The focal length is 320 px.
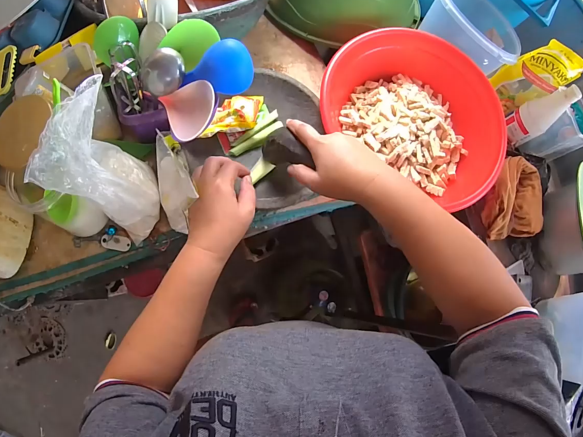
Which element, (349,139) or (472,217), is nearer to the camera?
(349,139)

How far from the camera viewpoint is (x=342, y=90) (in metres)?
0.531

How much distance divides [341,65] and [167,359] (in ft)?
1.640

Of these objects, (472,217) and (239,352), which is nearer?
(239,352)

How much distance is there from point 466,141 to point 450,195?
0.435 ft

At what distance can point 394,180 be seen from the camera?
1.017 ft

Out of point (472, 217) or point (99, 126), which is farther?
point (472, 217)

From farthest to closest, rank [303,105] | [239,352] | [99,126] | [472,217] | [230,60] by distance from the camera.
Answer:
[472,217] → [303,105] → [99,126] → [230,60] → [239,352]

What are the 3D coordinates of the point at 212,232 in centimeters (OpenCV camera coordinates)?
(-8.5, 1.6, 33.6)

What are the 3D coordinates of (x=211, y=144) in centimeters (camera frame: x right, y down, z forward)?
(-12.0, -11.4, 46.3)

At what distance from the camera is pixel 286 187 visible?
1.492 ft

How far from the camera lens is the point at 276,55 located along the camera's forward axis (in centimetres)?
57.3

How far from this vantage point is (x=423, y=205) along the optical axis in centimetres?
29.5

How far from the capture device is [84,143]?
27.7 centimetres

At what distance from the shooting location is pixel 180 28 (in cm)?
31.3

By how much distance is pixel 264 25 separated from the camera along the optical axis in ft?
1.895

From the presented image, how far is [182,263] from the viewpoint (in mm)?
336

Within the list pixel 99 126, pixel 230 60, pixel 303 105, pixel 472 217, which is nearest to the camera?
pixel 230 60

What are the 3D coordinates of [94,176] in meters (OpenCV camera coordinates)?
(-0.208, -0.045, 0.289)

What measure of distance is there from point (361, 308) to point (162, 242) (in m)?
0.968

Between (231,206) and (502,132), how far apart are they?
47.0cm

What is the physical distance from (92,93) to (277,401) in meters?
0.322

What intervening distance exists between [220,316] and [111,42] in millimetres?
1144
